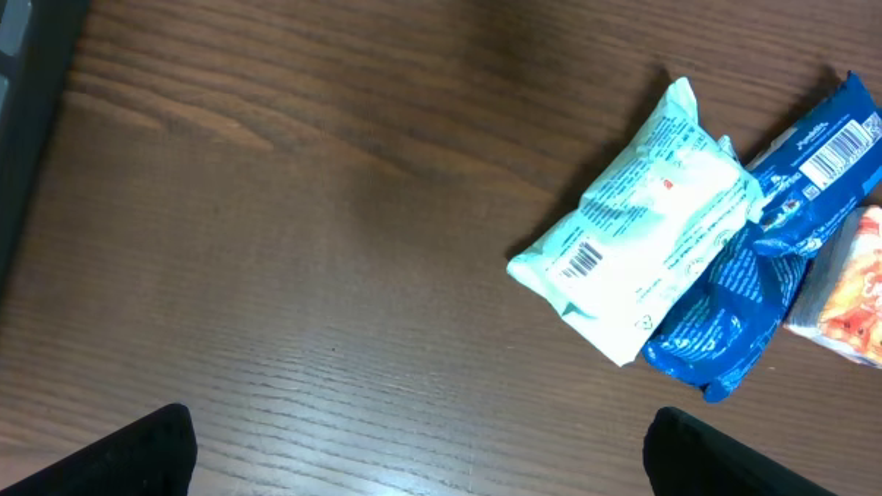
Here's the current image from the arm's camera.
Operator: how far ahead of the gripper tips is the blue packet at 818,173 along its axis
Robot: 6.5 inches
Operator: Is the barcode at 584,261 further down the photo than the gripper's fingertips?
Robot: no
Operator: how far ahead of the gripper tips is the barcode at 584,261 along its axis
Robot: 5.7 inches
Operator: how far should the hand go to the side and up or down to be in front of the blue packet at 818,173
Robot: right: 8.0 inches, up: 0.3 inches
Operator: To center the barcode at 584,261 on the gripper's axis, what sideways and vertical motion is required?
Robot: right: 3.3 inches, down: 1.3 inches
